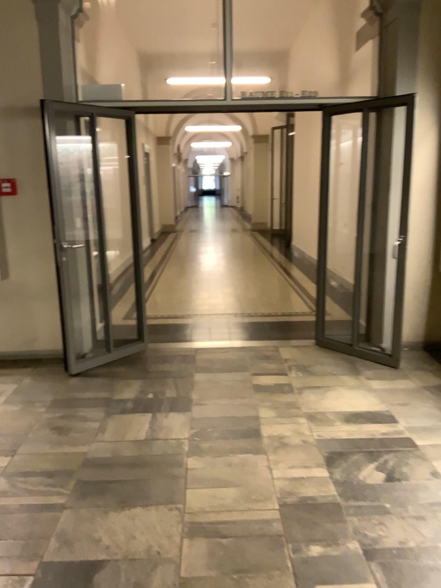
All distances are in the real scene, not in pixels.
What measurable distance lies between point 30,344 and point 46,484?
2.06 m

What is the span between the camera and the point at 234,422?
3135 millimetres

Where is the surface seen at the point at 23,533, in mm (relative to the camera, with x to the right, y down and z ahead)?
(-872, 1088, 2189)

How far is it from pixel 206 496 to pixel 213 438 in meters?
0.54

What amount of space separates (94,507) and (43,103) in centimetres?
289

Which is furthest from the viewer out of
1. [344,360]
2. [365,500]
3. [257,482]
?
[344,360]

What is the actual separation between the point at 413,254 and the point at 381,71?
5.09ft

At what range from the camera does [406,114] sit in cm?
402

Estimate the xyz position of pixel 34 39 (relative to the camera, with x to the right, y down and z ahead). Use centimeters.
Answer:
(-146, -196, 389)

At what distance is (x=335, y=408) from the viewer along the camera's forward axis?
3.29 m

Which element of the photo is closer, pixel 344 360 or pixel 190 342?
pixel 344 360

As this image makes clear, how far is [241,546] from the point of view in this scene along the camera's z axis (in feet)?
6.85

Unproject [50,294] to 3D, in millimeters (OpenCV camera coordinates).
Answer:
(-1463, 56, 4273)

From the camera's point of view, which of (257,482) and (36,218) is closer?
(257,482)

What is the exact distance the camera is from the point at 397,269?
426 cm

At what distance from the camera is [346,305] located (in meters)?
4.87

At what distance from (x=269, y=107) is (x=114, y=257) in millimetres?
1952

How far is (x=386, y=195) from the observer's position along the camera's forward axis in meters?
4.17

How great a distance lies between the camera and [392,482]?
2.51 m

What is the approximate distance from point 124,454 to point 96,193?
2157 millimetres

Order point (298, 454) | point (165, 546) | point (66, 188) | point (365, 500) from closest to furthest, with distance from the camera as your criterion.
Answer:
point (165, 546) → point (365, 500) → point (298, 454) → point (66, 188)

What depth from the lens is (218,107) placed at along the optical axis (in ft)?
14.0

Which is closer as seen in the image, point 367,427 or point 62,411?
point 367,427
